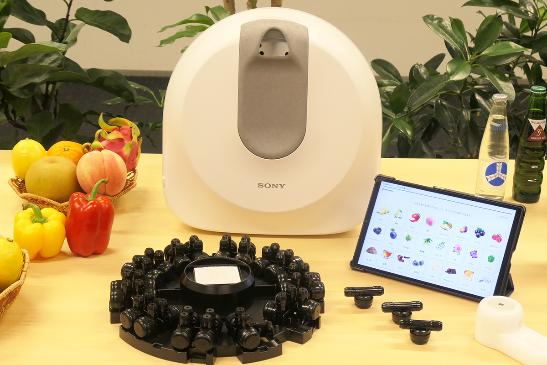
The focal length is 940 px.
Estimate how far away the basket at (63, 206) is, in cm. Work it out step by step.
Endpoints: (8, 184), (137, 175)
Physical span ≈ 23.7 cm
Span in pixels = √((137 - 8)² + (184 - 175)²) = 129 px
Distance from the camera = focal length × physical span / span in pixels = 940 × 23.7 / 129 = 172.7 cm
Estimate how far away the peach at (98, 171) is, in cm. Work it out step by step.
Endpoints: (76, 172), (127, 172)
Physical span ≈ 9.2 cm
Span in pixels = 127 - 76 = 51 px
Distance from the camera = focal length × physical span / span in pixels = 940 × 9.2 / 51 = 169.6 cm
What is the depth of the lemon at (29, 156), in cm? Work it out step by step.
Endpoints: (41, 145), (15, 174)
Physical span ≈ 7.3 cm
Span in pixels = √((41 - 15)² + (174 - 145)²) = 39 px
Distance from the camera = focal length × physical span / span in pixels = 940 × 7.3 / 39 = 175.9 cm
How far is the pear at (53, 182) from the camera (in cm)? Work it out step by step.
Endpoints: (25, 186), (80, 186)
Physical span ≈ 9.9 cm
Span in pixels = 80 - 25 = 55 px
Distance from the camera = focal length × physical span / span in pixels = 940 × 9.9 / 55 = 169.2 cm
